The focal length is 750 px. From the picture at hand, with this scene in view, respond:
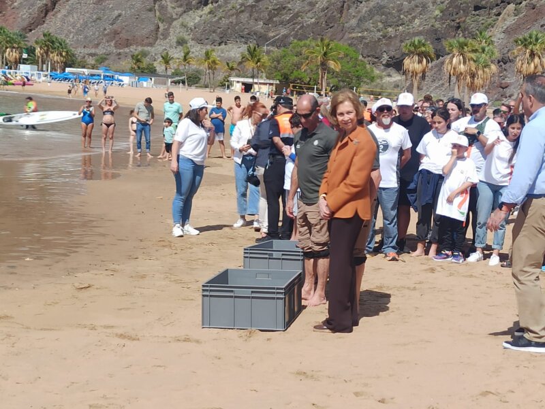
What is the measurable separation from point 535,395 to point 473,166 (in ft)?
15.8

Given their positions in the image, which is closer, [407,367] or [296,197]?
[407,367]

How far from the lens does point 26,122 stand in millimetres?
30062

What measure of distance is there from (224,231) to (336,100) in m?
5.65

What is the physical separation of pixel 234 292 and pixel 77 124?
2994cm

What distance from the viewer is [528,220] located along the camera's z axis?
5570 millimetres

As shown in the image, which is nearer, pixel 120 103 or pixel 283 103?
pixel 283 103

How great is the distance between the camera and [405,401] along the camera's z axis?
15.7 feet

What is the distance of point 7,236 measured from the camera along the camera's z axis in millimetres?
10203

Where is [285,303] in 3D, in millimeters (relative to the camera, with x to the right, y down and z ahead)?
(108, 845, 6387)

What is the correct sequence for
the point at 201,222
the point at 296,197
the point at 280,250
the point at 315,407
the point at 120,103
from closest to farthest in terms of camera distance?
the point at 315,407 < the point at 280,250 < the point at 296,197 < the point at 201,222 < the point at 120,103

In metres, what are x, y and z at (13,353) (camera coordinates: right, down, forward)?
(-1.97, 1.13, 5.68)

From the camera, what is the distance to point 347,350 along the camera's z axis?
19.3 feet

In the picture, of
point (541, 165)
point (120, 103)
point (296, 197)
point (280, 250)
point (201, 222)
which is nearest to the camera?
point (541, 165)

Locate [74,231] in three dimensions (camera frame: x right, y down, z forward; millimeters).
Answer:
(-2878, 386, 10859)

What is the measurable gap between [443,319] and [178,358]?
249cm

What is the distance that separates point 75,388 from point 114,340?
106 centimetres

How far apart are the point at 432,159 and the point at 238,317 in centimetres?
423

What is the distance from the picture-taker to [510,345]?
5773 mm

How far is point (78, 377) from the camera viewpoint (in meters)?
5.23

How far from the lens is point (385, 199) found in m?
9.52

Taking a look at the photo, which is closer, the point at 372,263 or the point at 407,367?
the point at 407,367

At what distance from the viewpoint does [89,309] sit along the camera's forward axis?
7.04 meters
